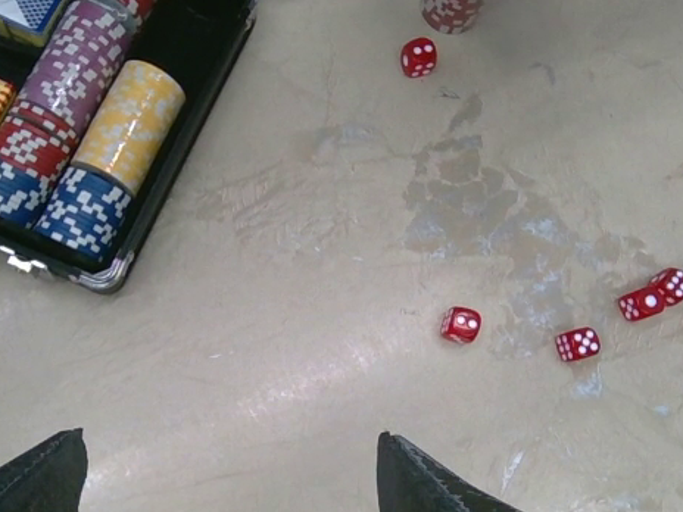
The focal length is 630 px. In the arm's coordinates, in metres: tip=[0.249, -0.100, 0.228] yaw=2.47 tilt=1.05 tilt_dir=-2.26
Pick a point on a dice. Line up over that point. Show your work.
Dice: pixel (577, 342)
Going straight down, the gripper lands at: (230, 462)
Offset right in the image ≈ 0.202 m
Offset up in the image ≈ 0.069 m
Image right, in the arm's axes = (cos(yaw), sin(yaw)) = (cos(2.47), sin(2.47)) = (-0.783, 0.622)
Image up, in the arm's axes = (-sin(yaw), cos(yaw)) = (-0.622, -0.783)
Move = offset right × image right + offset up × image up = 0.202 × (-0.783, 0.622) + 0.069 × (-0.622, -0.783) = (-0.201, 0.072) m
Goal = tip + move = (0.249, -0.100) + (-0.201, 0.072) = (0.048, -0.028) m
Distance to move = √((-0.201)² + 0.072²) = 0.214 m
Already lined up (within 0.02 m)? 0.214 ≥ 0.02, so no
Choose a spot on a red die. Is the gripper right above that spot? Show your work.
Red die: pixel (459, 324)
Going straight down, the gripper lands at: (230, 462)
Offset right in the image ≈ 0.131 m
Offset up in the image ≈ 0.078 m
Image right, in the arm's axes = (cos(yaw), sin(yaw)) = (cos(2.47), sin(2.47)) = (-0.783, 0.622)
Image up, in the arm's axes = (-sin(yaw), cos(yaw)) = (-0.622, -0.783)
Move = offset right × image right + offset up × image up = 0.131 × (-0.783, 0.622) + 0.078 × (-0.622, -0.783) = (-0.151, 0.020) m
Goal = tip + move = (0.249, -0.100) + (-0.151, 0.020) = (0.098, -0.080) m
Distance to move = √((-0.151)² + 0.020²) = 0.152 m
Lined up (within 0.02 m)? 0.152 ≥ 0.02, so no
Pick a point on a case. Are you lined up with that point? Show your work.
Case: pixel (196, 30)
Going straight down, the gripper lands at: (230, 462)
Offset right in the image ≈ -0.026 m
Offset up in the image ≈ 0.262 m
Image right, in the arm's axes = (cos(yaw), sin(yaw)) = (cos(2.47), sin(2.47)) = (-0.783, 0.622)
Image up, in the arm's axes = (-sin(yaw), cos(yaw)) = (-0.622, -0.783)
Move = offset right × image right + offset up × image up = -0.026 × (-0.783, 0.622) + 0.262 × (-0.622, -0.783) = (-0.143, -0.221) m
Goal = tip + move = (0.249, -0.100) + (-0.143, -0.221) = (0.106, -0.321) m
Distance to move = √((-0.143)² + (-0.221)²) = 0.263 m
Lined up (within 0.02 m)? 0.263 ≥ 0.02, so no
